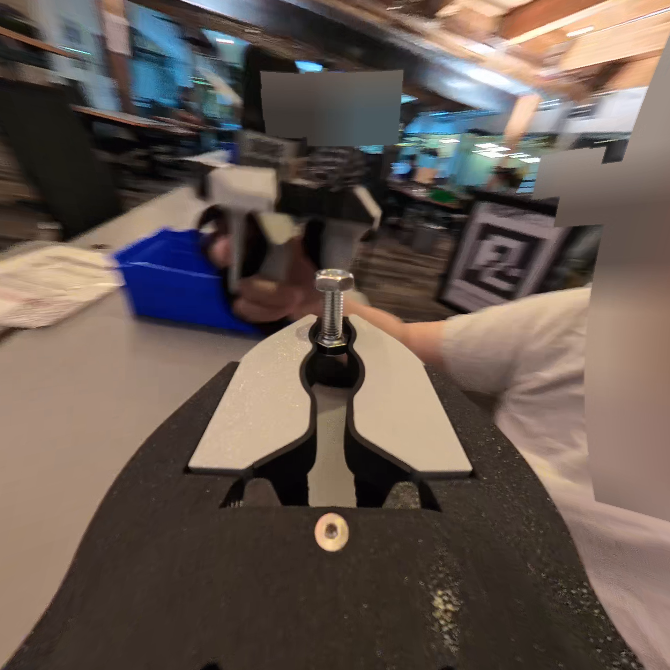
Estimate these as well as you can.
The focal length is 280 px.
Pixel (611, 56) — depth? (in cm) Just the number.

401.8

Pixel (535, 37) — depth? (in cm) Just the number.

438.7

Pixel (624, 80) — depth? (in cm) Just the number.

441.7

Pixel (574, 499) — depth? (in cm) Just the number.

25.6

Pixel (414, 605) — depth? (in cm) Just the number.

4.2

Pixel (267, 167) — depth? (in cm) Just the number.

22.1

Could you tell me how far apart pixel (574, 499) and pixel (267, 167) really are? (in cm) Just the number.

39.2

